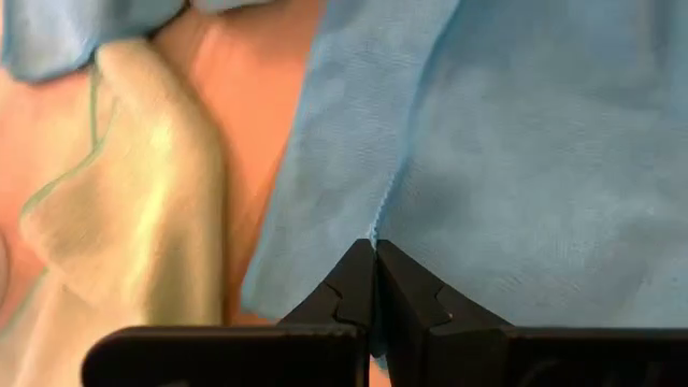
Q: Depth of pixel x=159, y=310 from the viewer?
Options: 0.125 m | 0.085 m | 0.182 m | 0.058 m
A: 0.182 m
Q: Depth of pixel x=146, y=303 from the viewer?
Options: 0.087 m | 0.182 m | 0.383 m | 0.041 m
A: 0.182 m
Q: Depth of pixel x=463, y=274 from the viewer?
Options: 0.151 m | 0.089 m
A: 0.151 m
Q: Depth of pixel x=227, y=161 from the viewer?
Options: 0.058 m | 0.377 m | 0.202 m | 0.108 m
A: 0.202 m
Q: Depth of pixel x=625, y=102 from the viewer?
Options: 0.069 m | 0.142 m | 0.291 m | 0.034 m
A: 0.142 m
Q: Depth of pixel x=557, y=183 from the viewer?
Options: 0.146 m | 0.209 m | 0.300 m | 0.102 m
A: 0.146 m
